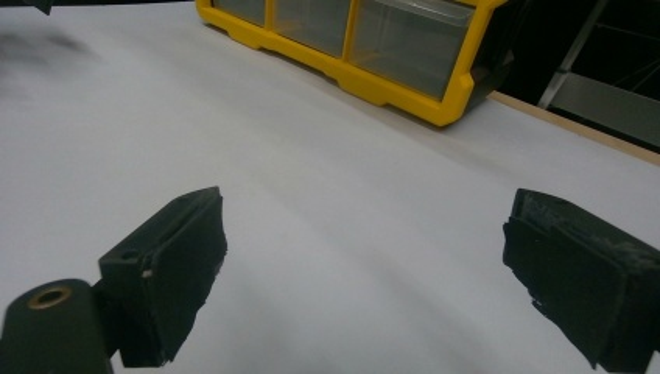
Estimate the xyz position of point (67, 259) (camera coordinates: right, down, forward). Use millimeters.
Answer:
(-130, 36, 166)

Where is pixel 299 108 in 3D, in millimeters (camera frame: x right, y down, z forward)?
(-28, -74, 320)

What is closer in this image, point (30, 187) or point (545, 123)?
point (30, 187)

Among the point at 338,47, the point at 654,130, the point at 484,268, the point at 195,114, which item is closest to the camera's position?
the point at 484,268

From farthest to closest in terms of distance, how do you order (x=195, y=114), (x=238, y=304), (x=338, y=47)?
(x=338, y=47)
(x=195, y=114)
(x=238, y=304)

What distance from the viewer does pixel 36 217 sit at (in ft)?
0.60

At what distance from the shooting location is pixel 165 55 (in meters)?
0.38

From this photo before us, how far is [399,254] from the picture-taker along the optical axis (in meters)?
0.20

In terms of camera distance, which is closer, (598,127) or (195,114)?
(195,114)

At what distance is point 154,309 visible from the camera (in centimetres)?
6.3

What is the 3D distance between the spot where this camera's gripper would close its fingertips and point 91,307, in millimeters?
75

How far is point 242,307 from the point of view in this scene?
15.9cm

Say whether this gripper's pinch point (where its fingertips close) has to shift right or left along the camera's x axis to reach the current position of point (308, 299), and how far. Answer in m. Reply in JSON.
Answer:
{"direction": "left", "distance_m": 0.019}

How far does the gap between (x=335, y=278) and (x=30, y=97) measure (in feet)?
0.96

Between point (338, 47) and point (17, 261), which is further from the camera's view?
point (338, 47)

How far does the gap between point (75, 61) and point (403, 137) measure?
0.33 metres

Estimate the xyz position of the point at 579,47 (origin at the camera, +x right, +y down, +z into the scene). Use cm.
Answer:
(95.5, -52.9, 127.9)

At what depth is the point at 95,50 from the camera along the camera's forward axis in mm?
363

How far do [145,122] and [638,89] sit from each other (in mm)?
1690

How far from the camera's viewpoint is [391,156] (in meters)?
0.28

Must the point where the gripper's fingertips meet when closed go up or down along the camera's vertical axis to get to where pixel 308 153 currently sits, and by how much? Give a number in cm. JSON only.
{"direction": "up", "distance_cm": 3.2}

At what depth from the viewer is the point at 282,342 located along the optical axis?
0.488 ft

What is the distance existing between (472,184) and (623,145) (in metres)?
0.28

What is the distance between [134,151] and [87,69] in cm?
15.9

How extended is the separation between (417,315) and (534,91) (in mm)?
1587

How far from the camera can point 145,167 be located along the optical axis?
0.743 ft

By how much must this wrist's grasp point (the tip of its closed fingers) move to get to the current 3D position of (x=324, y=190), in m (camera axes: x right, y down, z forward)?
(-0.012, -0.003, 0.120)
